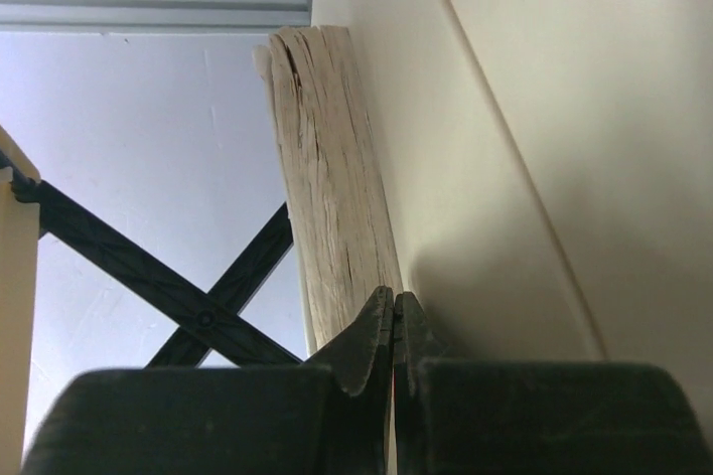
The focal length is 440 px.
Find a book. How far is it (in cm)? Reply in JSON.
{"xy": [330, 191], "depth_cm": 16.5}
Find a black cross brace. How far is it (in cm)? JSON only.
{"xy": [203, 317], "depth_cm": 28.5}
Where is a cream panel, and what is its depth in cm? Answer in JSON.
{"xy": [638, 182], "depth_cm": 6.0}
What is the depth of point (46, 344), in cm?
40.7
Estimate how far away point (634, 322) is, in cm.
6.4
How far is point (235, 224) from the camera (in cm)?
45.8
